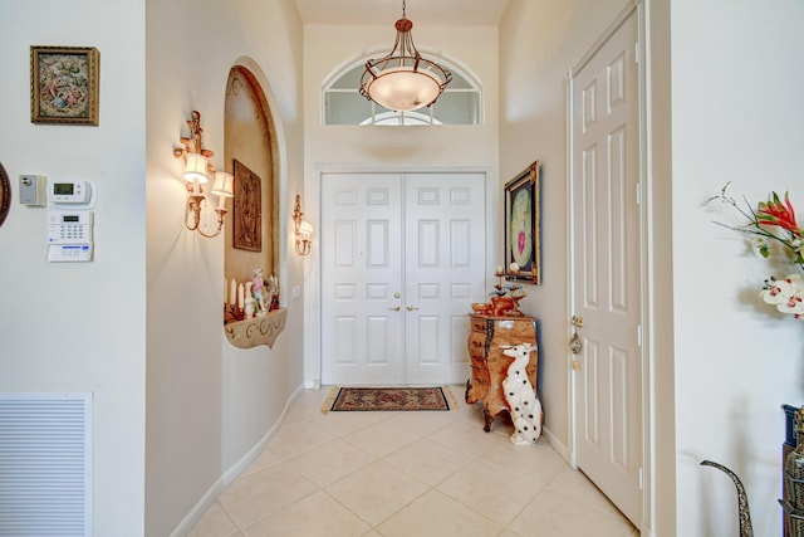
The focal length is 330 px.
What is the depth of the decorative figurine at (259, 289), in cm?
248.0
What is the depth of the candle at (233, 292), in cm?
231.3
